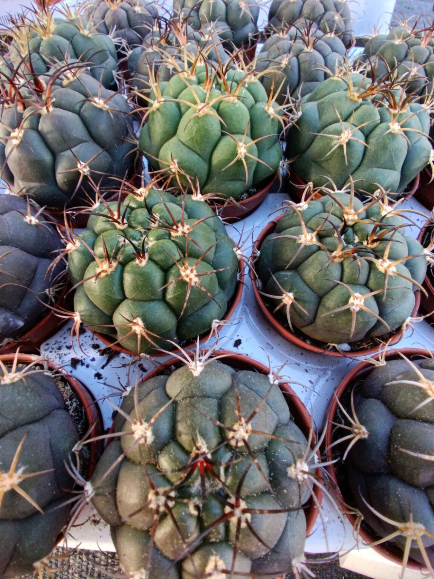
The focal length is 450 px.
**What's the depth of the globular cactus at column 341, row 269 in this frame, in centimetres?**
Somewhere near 22.7 centimetres.

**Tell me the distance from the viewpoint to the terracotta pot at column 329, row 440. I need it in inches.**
It's 9.3 inches away.

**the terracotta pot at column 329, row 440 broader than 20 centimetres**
no

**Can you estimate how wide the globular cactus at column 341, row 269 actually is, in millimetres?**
Somewhere near 88 millimetres.

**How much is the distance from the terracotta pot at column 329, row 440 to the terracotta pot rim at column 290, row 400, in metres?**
approx 0.030 metres

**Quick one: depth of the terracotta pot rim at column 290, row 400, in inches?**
About 9.2 inches from the camera.

